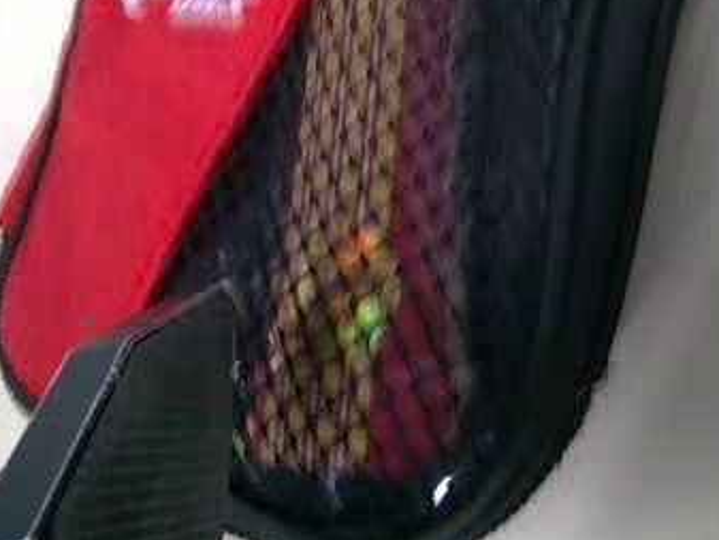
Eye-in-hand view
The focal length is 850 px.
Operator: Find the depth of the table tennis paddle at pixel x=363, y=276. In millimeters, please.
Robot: 117 mm
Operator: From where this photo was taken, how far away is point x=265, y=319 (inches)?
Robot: 4.9 in
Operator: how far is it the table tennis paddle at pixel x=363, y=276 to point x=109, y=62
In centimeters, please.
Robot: 7.1 cm
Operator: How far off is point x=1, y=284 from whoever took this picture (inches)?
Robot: 6.6 in
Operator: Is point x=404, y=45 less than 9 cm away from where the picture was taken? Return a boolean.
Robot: False
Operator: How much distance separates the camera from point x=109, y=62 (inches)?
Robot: 6.1 in
